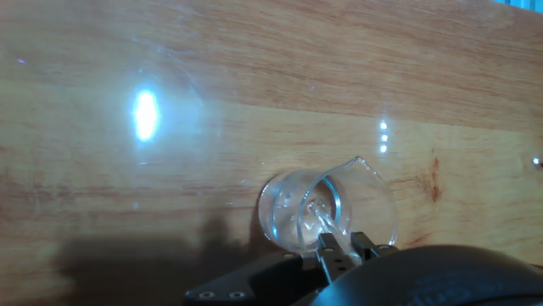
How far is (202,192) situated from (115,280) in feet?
0.338

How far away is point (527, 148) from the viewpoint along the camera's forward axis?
20.05 inches

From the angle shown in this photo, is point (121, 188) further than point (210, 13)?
No

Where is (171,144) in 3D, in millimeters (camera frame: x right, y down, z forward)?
(-96, -10, 351)

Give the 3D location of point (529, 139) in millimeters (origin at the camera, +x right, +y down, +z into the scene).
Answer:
(335, -20, 511)

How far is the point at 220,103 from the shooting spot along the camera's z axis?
1.208 feet

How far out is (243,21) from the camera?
0.380 m

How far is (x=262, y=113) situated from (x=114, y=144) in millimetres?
140

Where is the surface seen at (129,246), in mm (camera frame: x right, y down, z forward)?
(-128, 80, 335)

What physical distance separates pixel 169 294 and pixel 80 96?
18.9 centimetres

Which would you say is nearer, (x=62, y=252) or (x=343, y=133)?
(x=62, y=252)

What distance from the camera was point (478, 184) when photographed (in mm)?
478

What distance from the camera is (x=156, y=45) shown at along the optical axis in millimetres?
350

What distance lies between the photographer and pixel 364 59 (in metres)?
0.426

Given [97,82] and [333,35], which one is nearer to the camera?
[97,82]

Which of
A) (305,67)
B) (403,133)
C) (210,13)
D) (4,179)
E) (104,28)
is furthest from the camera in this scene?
(403,133)

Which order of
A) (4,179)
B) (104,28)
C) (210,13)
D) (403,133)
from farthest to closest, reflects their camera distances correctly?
(403,133) > (210,13) > (104,28) > (4,179)

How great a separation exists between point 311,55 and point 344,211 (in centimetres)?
16.5

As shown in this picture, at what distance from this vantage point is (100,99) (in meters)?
0.332

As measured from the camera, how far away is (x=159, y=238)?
1.129 feet

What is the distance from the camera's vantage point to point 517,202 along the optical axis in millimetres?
501

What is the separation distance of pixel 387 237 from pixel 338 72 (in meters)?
0.188

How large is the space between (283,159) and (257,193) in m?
0.044
